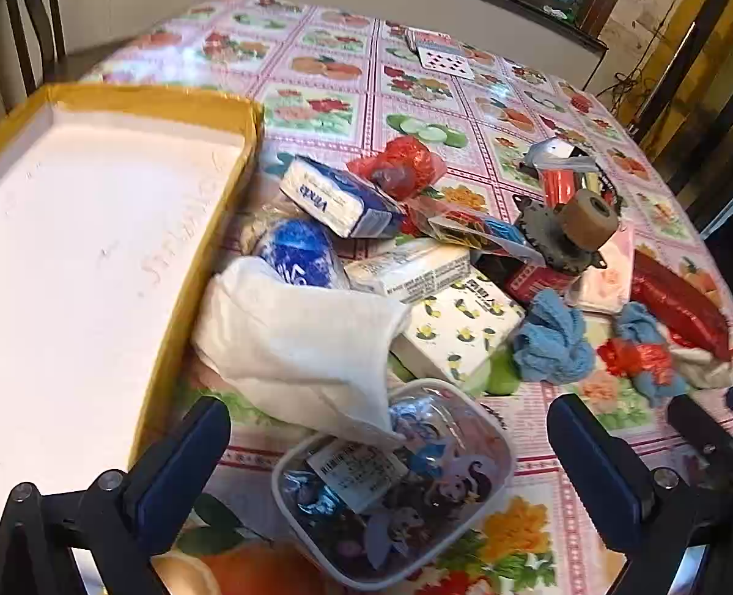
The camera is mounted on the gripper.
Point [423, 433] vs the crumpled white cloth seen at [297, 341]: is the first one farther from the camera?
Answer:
Yep
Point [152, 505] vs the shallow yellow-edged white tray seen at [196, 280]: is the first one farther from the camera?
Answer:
Nope
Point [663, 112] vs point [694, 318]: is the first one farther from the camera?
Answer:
Yep
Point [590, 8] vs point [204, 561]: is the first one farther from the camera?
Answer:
Yep
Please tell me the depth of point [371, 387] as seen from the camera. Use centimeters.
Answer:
Relative to the camera, point [371, 387] sits at a depth of 15.7 cm.
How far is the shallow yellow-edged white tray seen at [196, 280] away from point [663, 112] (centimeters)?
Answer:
The distance from the shallow yellow-edged white tray seen at [196, 280] to point [663, 112] is 174.8 cm.
